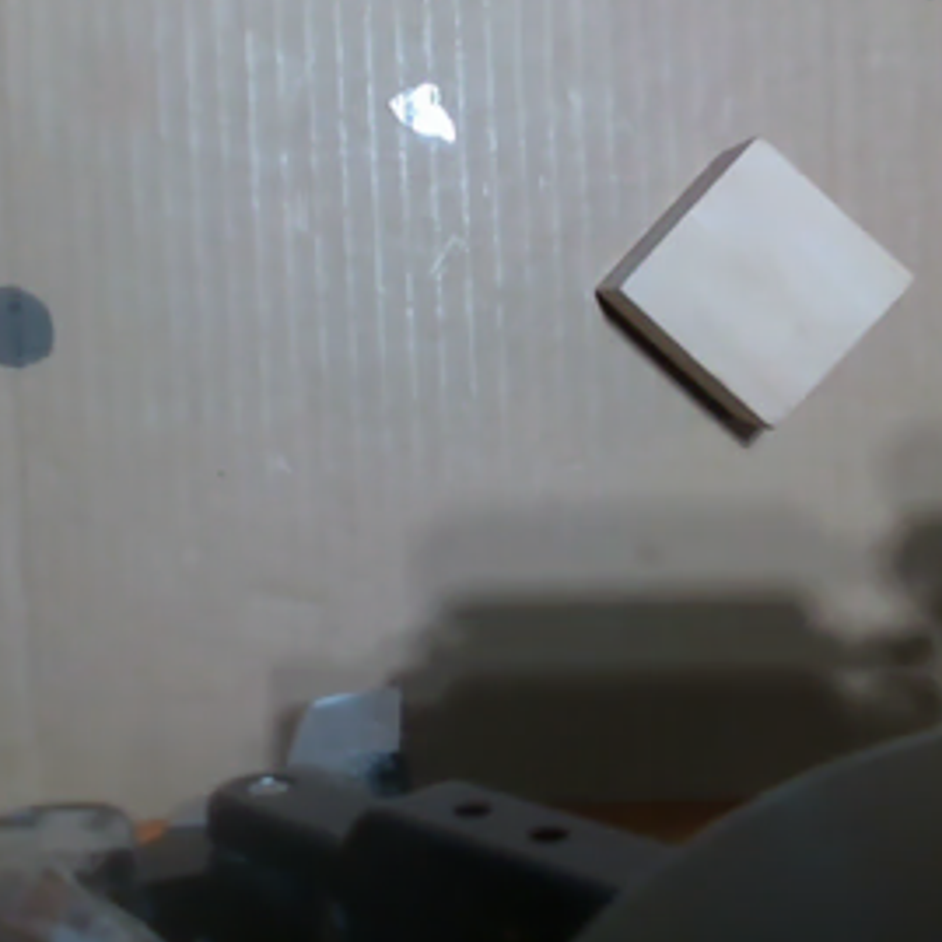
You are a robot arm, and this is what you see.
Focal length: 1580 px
Q1. i wonder if the block is wider than 0.12 m
A1. No.

